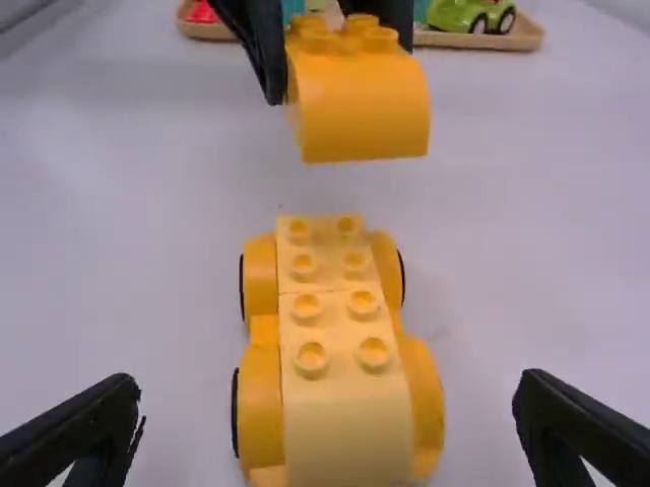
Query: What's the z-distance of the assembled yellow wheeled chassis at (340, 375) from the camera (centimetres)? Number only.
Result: 10
